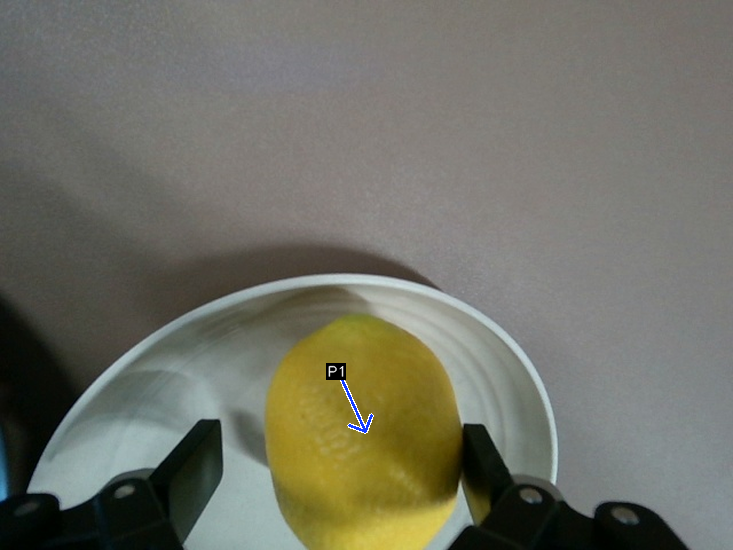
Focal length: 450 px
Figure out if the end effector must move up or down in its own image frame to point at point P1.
Up.
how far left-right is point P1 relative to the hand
Right by 9 millimetres.
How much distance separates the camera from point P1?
Around 122 millimetres.
